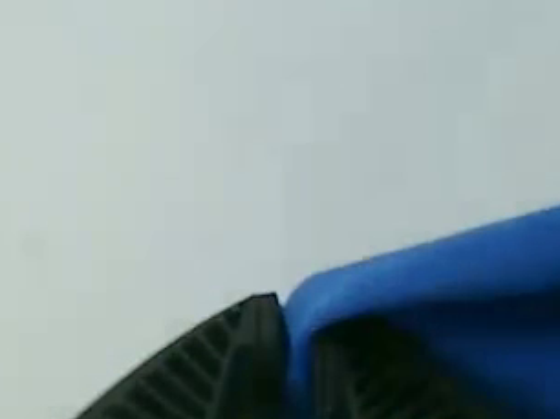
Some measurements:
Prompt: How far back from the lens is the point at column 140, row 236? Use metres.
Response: 0.514m

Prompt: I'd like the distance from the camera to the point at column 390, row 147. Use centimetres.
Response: 51.9cm

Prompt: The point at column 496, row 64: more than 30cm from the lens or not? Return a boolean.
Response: True

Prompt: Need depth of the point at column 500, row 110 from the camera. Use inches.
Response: 20.4in

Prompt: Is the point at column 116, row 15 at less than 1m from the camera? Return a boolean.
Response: True

